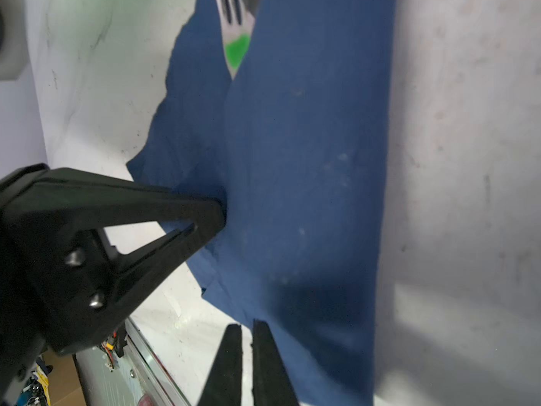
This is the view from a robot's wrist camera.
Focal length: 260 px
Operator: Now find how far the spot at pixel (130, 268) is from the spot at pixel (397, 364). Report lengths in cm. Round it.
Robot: 12 centimeters
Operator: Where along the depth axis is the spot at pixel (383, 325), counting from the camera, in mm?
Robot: 96 millimeters
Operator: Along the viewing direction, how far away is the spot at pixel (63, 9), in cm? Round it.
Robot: 25 centimeters
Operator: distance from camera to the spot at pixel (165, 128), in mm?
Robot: 148 millimeters
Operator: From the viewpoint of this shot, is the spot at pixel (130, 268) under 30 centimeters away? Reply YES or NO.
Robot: YES
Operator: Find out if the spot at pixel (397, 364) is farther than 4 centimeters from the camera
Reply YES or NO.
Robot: YES
